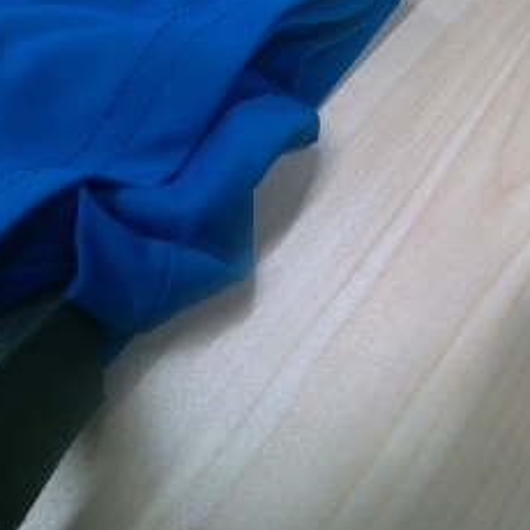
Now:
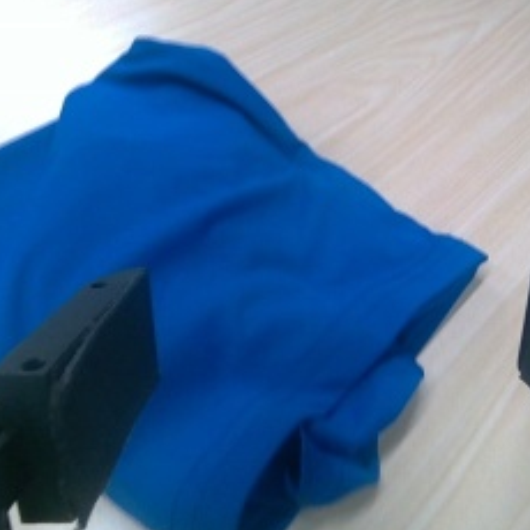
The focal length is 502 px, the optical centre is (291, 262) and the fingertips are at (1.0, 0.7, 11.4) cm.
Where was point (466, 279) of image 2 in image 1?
out of view
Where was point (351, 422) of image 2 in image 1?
[188, 191]
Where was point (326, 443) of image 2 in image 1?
[144, 223]
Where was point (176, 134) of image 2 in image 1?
out of view
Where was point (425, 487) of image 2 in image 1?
[329, 284]
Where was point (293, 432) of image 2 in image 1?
[61, 194]
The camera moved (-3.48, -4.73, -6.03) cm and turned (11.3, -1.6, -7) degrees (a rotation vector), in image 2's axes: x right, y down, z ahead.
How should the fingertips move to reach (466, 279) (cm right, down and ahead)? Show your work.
Match in image 1: out of view, so can't triangulate
Depth by eye ≈ 20.4 cm
Right of the camera = (x - centre x) * depth / focal length = (466 - 291) * 20.4 / 502 = 7.1 cm
Down from the camera = (y - centre y) * depth / focal length = (279 - 262) * 20.4 / 502 = 0.7 cm
Offset = (right, down, depth) - fingertips = (7.1, 0.7, 20.4) - (1.0, 0.7, 11.4) = (6.1, 0.0, 9.0) cm
Between the fingers? no
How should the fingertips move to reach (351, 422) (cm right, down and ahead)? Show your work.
Match in image 1: (188, 191)
Lens distortion: small
Corrected for the turn = (188, 191) rotated by (-11.3, 1.6, 7) degrees = (207, 279)
Shift in x = 207 - 351 = -144 px
Pixels from centre = 207 - 291 = -84 px
Depth = (focal length * move right - pixels from centre * move ahead) / shift = (502 * (-3.48) - (-84) * (-6.03)) / (-144) = (-1746.96 - 506.52) / (-144) = -2253.48 / (-144) = 15.6 cm
Right of the camera = (x - centre x) * depth / focal length = (351 - 291) * 15.6 / 502 = 1.9 cm
Down from the camera = (y - centre y) * depth / focal length = (422 - 262) * 15.6 / 502 = 5.0 cm
Offset = (right, down, depth) - fingertips = (1.9, 5.0, 15.6) - (1.0, 0.7, 11.4) = (0.9, 4.3, 4.2) cm
Between the fingers? no
